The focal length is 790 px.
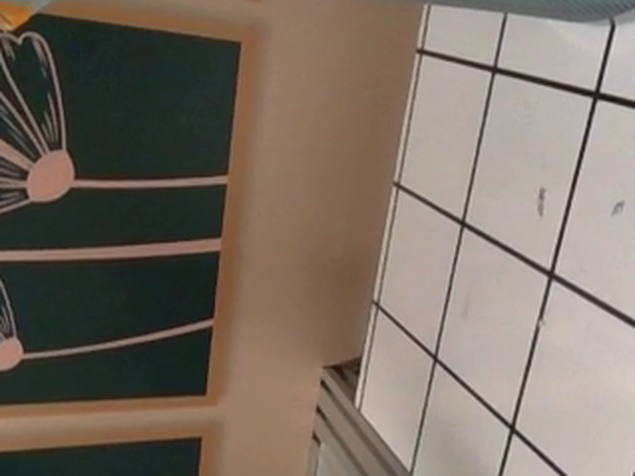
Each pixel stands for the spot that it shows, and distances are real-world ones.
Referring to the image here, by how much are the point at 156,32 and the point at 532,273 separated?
1.098 ft

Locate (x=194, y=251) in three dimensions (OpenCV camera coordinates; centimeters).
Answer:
(-10.2, 1.3, 66.9)

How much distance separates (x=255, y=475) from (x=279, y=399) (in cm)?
8.5

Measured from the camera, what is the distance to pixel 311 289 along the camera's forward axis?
717 mm

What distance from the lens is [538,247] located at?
1.476ft

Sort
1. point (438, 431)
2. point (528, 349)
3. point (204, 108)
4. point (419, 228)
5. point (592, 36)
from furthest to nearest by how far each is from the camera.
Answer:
point (204, 108)
point (419, 228)
point (438, 431)
point (528, 349)
point (592, 36)

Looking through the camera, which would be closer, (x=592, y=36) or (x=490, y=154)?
(x=592, y=36)

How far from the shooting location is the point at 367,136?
2.226 ft

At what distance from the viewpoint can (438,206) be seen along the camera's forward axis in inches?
22.03

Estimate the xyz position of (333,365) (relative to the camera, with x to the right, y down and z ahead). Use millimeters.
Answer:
(16, 123, 751)

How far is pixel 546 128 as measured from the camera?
45.0 centimetres

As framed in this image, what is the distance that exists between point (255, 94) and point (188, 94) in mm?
54

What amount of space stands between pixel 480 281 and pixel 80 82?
1.065 feet

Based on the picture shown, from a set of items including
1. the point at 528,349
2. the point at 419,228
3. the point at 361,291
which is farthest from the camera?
the point at 361,291

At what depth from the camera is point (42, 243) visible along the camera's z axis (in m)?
0.624

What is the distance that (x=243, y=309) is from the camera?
0.701 m

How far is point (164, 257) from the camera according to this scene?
0.662m

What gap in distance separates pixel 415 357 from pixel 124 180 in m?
0.263

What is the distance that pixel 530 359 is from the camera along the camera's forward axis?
453 millimetres

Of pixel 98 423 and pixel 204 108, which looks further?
pixel 98 423

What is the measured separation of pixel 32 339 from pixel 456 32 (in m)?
0.404

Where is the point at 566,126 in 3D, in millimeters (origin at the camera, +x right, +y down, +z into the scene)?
(138, -61, 433)

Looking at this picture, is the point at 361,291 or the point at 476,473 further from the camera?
the point at 361,291
